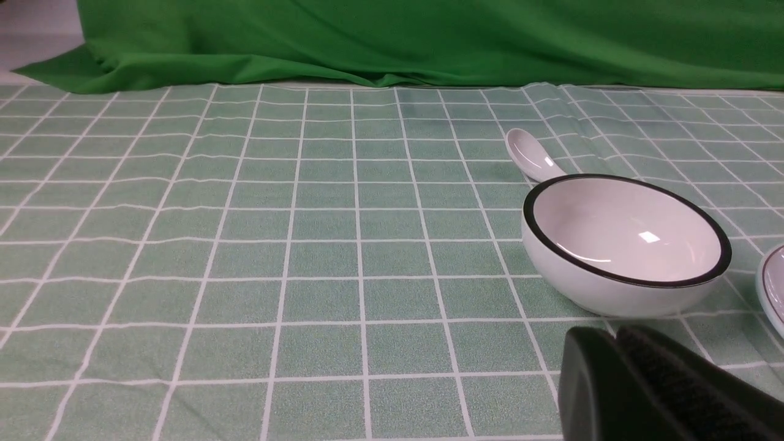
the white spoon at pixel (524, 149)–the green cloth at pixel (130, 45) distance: 17.7 inches
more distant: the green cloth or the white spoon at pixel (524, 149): The green cloth
